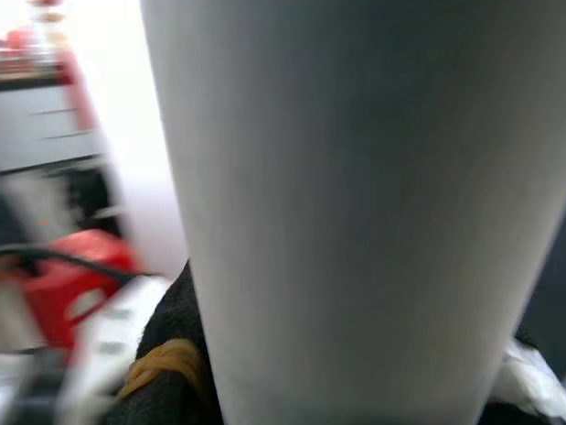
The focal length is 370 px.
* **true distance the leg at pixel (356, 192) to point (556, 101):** 24 millimeters.
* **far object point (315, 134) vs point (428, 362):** Point (428, 362).
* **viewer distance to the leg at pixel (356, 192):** 42 millimeters.
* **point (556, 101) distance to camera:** 40 millimeters.
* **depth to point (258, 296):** 58 millimeters.
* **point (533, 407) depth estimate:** 63 millimeters.
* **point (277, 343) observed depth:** 61 millimeters.
